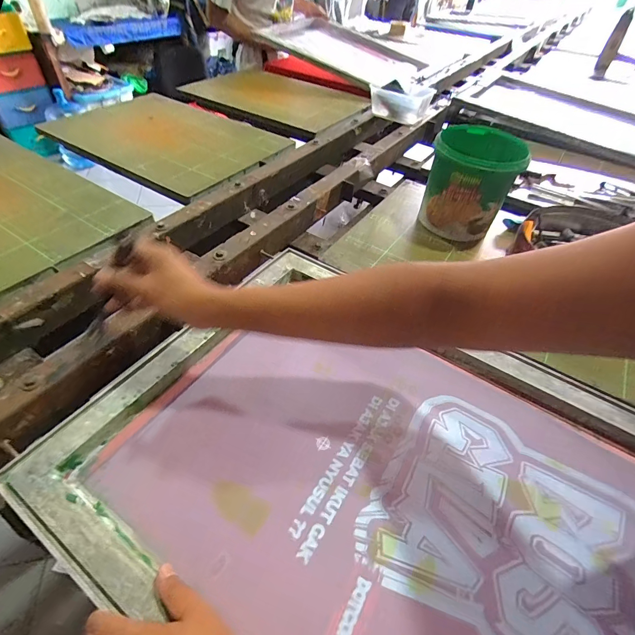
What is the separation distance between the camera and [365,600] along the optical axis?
1.071ft

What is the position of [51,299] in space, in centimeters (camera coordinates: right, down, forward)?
(-37.4, -2.5, 51.2)

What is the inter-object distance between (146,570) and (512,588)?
1.086 ft

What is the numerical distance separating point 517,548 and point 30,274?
76.2 centimetres

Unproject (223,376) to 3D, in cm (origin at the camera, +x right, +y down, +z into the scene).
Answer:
(-12.3, 7.8, 47.8)

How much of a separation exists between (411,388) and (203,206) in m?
0.50

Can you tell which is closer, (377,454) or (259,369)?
(377,454)

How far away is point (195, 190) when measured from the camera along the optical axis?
2.658ft

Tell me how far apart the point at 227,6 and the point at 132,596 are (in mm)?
1902

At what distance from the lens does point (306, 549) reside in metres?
0.35

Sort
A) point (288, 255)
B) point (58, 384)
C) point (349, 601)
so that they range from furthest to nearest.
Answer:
1. point (288, 255)
2. point (58, 384)
3. point (349, 601)

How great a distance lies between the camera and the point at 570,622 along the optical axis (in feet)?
1.06

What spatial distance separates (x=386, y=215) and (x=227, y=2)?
1.35m

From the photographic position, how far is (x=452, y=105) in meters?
1.16

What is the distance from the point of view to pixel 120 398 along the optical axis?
0.42 meters

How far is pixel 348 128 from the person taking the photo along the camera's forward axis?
101.1cm

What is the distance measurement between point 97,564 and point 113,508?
59mm

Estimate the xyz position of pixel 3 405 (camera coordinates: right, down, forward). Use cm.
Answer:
(-33.4, 9.4, 38.8)

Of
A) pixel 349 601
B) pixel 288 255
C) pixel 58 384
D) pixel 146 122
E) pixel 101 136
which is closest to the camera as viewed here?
pixel 349 601

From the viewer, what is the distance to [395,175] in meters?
1.02

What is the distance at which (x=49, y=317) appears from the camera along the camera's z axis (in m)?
0.52

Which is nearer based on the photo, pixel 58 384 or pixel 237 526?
pixel 237 526

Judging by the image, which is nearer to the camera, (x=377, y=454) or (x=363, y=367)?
(x=377, y=454)
